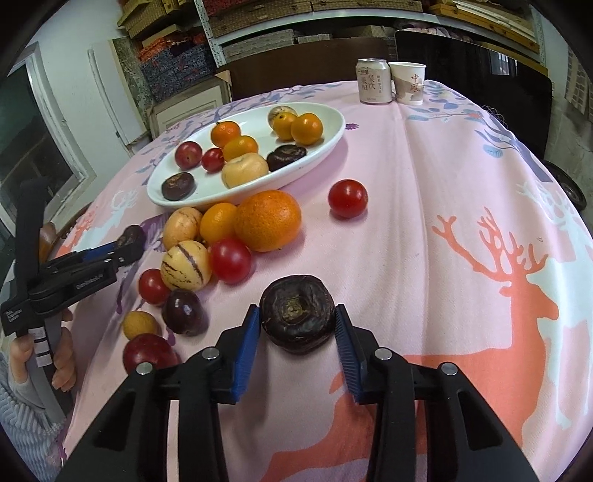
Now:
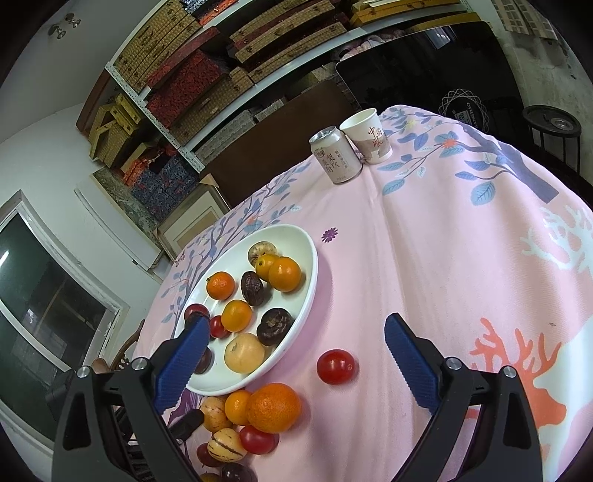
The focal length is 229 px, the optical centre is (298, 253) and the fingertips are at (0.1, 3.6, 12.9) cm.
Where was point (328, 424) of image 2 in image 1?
[328, 254]
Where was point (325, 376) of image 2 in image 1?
[336, 201]
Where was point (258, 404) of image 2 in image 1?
[256, 206]
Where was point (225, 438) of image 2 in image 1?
[193, 247]
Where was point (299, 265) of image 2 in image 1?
[323, 127]
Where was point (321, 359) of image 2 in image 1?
[336, 184]
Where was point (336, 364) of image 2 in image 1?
[352, 192]
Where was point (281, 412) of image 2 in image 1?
[281, 220]
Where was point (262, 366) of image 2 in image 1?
[269, 175]
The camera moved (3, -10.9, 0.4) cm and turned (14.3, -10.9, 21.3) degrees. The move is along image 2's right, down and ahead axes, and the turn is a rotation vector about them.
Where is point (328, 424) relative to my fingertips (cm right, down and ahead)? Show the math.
In image 1: (328, 254)
Lens distortion: too large to triangulate
Depth ≈ 14.1 cm
Right of the camera ≈ 2.4 cm
Down from the camera ≈ 13.4 cm
From the fingertips = (right, down, depth) − fingertips = (2.4, 13.4, 14.1) − (0.1, 3.6, 12.9) = (2.3, 9.8, 1.2) cm
Would closing now pinch that exact spot? no
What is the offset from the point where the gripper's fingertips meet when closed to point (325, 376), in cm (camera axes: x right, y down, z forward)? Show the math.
In image 1: (336, 201)
Lens distortion: too large to triangulate
Depth ≈ 15.6 cm
Right of the camera ≈ 2.1 cm
Down from the camera ≈ 9.5 cm
From the fingertips = (right, down, depth) − fingertips = (2.1, 9.5, 15.6) − (0.1, 3.6, 12.9) = (2.0, 5.9, 2.7) cm
Would closing now pinch that exact spot? no
